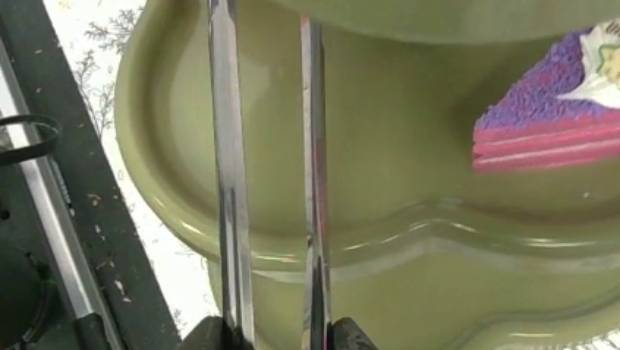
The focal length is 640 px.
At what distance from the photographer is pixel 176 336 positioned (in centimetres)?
33.4

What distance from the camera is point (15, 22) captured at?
45.3 centimetres

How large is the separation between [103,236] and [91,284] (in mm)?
30

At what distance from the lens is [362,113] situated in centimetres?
19.0

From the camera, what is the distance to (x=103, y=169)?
0.389 m

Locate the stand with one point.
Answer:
[416,278]

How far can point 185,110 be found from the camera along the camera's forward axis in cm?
19.2

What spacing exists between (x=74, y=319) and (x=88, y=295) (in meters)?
0.017

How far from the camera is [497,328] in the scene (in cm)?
19.5

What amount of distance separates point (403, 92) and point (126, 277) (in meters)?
0.226

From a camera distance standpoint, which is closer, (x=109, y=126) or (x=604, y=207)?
(x=604, y=207)

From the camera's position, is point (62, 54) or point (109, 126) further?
point (62, 54)

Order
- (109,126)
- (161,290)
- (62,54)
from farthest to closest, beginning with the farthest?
(62,54), (109,126), (161,290)

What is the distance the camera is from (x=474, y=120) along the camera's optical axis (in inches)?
7.72

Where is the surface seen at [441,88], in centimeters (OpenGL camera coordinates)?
(3.9, 2.5, -19.7)

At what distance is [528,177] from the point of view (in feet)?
0.629

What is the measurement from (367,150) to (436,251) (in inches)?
1.44

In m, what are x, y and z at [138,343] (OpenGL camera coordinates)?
(-0.096, -0.094, -0.341)
